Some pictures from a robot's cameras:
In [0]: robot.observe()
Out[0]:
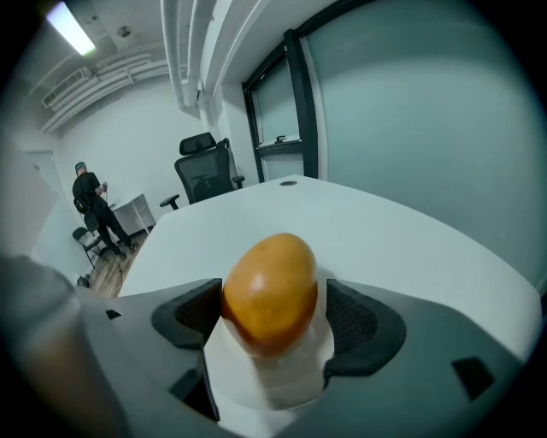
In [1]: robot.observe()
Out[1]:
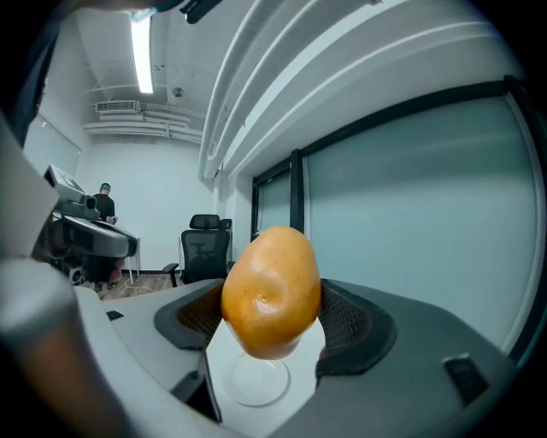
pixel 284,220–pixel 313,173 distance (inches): 23.7
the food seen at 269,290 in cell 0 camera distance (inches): 2.5
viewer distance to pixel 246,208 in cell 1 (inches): 75.8
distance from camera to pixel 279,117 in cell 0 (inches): 42.1
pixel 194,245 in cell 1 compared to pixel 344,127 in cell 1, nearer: pixel 344,127 in cell 1
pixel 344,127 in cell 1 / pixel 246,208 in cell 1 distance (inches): 61.8
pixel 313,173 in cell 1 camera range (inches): 43.3
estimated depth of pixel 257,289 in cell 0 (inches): 2.5
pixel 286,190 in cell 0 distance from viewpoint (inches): 17.4
